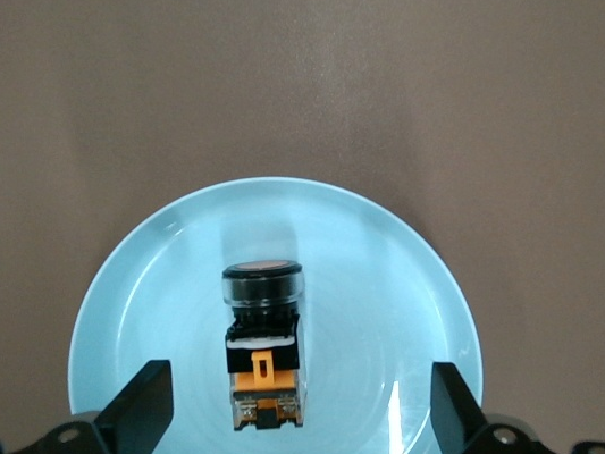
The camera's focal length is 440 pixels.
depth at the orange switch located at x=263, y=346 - 18 cm.
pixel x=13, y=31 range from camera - 21 cm.
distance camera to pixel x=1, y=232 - 22 cm.
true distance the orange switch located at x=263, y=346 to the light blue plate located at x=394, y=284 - 7 cm.
